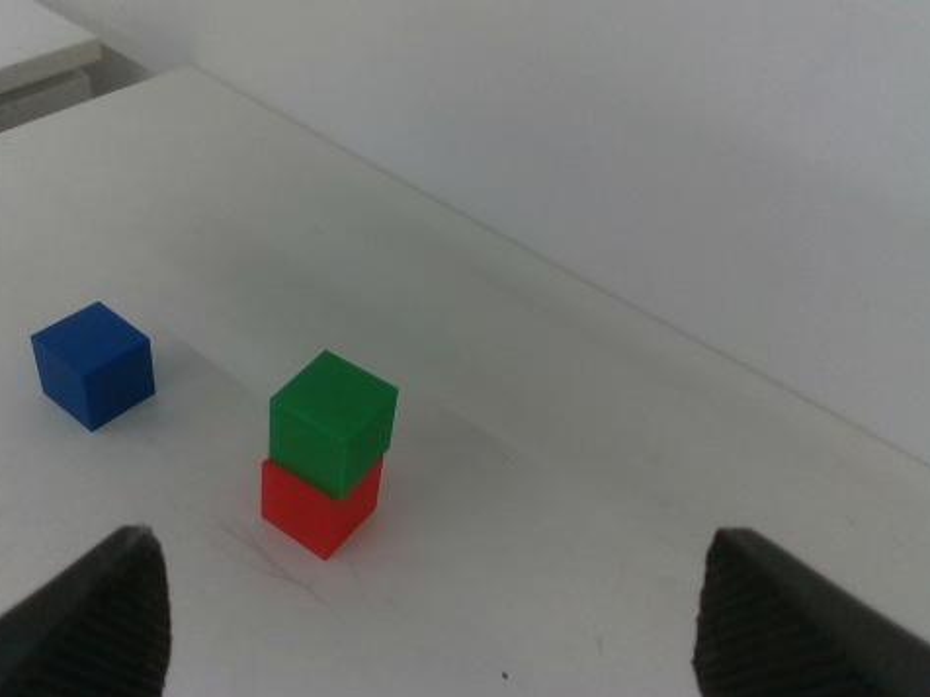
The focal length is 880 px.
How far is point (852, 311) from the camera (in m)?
0.597
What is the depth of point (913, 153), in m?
0.527
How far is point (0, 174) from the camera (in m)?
0.751
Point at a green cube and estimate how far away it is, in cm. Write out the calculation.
Location: (335, 407)
Endpoints: (298, 476), (362, 369)
Apparent size = sqrt((362 - 298)^2 + (476 - 369)^2) = 125 px
True size: about 6.7 cm
Depth = focal length * true size / apparent size = 880 * 6.7 / 125 = 47.2 cm
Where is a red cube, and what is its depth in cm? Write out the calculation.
Location: (317, 518)
Endpoints: (262, 510), (374, 508)
Apparent size = sqrt((374 - 262)^2 + (510 - 508)^2) = 112 px
True size: about 6.5 cm
Depth = focal length * true size / apparent size = 880 * 6.5 / 112 = 51.1 cm
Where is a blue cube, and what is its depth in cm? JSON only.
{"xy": [90, 350], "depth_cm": 53.5}
